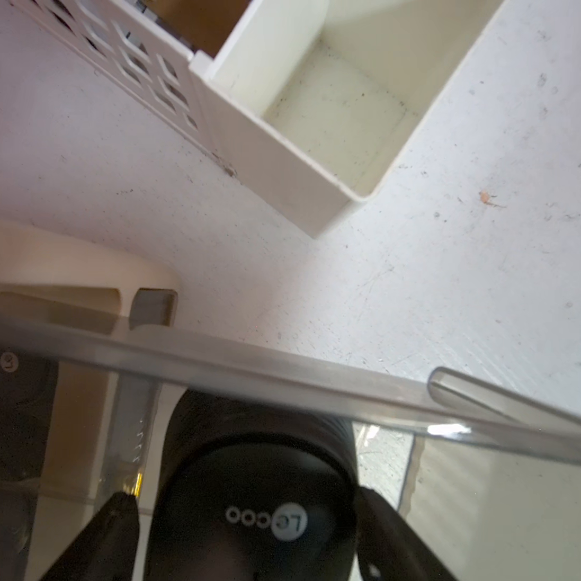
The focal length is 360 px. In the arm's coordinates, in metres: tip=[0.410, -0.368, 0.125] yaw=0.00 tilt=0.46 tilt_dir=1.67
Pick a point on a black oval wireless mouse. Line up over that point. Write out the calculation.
Black oval wireless mouse: at (255, 550)
Going straight down, the gripper lands at: (241, 514)
Gap right in the picture ≈ 0.004 m
Gap up in the picture ≈ -0.003 m
Picture right, in the arm's axes = (cos(yaw), sin(yaw)) = (cos(0.00), sin(0.00)) = (1.000, 0.000)
Picture up, in the arm's axes = (-sin(yaw), cos(yaw)) = (0.000, 1.000)
Move = gap right × picture right + gap up × picture up = 0.004 × (1.000, 0.000) + (-0.003) × (0.000, 1.000) = (0.004, -0.003) m
Goal = tip + move = (0.410, -0.368) + (0.004, -0.003) = (0.414, -0.371) m
Distance to move = √(0.004² + (-0.003)²) = 0.005 m
Lined up to begin with (within 0.02 m)? 0.005 < 0.02, so yes
